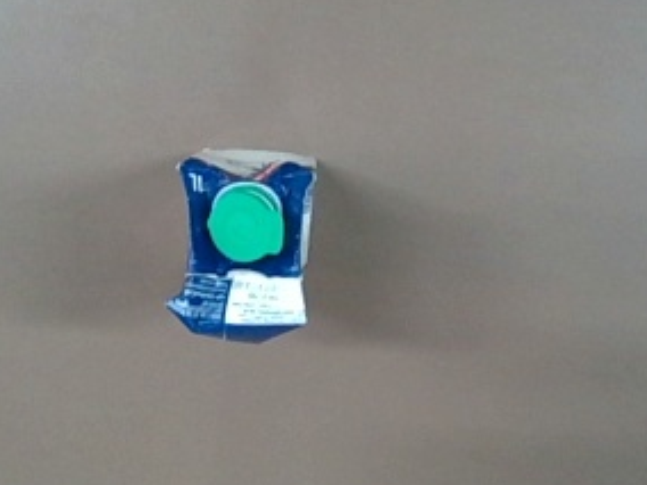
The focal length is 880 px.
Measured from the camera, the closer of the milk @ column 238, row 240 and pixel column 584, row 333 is the milk @ column 238, row 240.
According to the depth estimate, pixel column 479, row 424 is 60 centimeters from the camera.
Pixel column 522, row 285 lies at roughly 59 centimeters from the camera.
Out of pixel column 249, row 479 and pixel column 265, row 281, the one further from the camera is pixel column 249, row 479.
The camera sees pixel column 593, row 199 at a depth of 58 centimeters.
